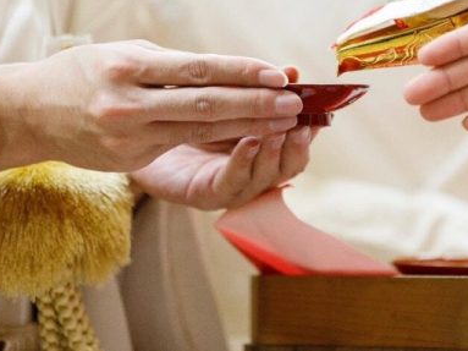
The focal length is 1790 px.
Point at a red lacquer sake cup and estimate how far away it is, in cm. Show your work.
Position in the image: (324, 100)
Edge pixels: (302, 107), (367, 89)
Apparent size = √((367 - 302)² + (107 - 89)²) = 67 px
Real size ≈ 4.3 cm
Depth = focal length · real size / apparent size = 1790 · 4.3 / 67 = 114.9 cm
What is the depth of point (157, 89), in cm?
111.0
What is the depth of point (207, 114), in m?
1.106
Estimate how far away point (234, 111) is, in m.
1.110
